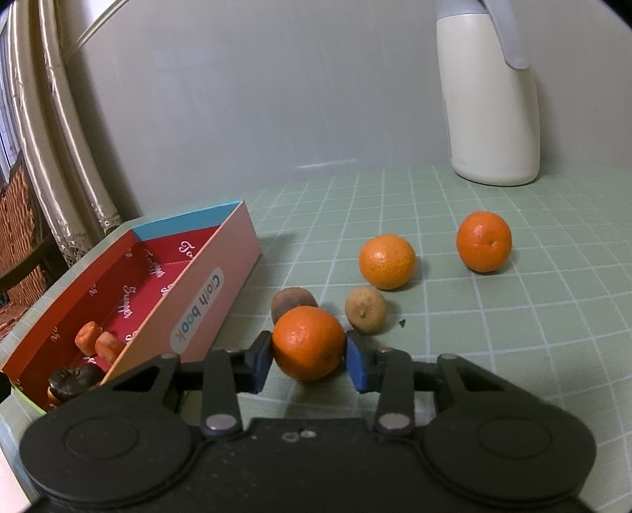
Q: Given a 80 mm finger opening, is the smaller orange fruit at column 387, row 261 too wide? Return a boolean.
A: False
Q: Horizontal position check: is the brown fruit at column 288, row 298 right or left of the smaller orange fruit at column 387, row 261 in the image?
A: left
